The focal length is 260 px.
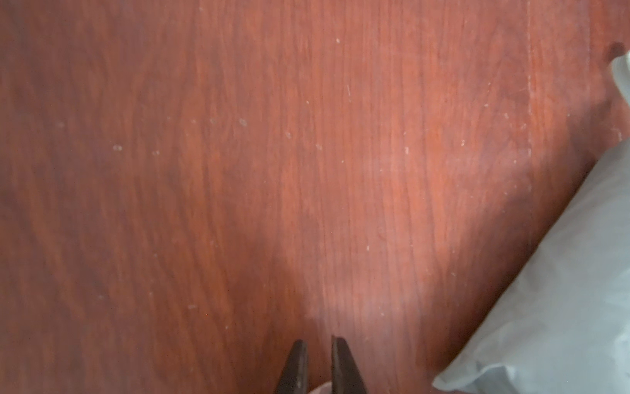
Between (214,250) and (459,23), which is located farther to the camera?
(459,23)

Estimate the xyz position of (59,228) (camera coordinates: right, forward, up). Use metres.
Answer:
(-0.078, 0.082, -0.009)

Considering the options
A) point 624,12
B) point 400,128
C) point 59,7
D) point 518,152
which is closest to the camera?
point 59,7

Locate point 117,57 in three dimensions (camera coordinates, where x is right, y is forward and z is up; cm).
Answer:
(-6.3, 8.5, 4.2)

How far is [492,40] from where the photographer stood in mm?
133

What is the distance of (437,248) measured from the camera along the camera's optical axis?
125 mm

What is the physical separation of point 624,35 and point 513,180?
13.4cm

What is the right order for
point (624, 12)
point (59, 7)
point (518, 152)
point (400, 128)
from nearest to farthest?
point (59, 7)
point (400, 128)
point (518, 152)
point (624, 12)

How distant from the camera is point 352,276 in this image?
0.366ft

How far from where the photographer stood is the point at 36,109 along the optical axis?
0.262ft

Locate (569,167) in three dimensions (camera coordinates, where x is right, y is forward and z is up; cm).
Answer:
(15.5, 15.4, 1.7)

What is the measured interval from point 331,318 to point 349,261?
0.077 ft

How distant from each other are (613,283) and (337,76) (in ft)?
0.464

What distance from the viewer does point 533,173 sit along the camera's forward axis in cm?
14.5

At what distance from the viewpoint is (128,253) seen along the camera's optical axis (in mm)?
87

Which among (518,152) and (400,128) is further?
(518,152)

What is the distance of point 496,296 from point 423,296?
5.0cm

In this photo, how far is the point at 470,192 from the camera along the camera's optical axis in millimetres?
131

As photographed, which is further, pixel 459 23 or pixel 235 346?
pixel 459 23

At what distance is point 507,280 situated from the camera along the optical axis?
0.141 metres

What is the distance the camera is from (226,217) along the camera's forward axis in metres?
0.096

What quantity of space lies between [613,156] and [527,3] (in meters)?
0.096

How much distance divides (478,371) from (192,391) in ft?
0.374
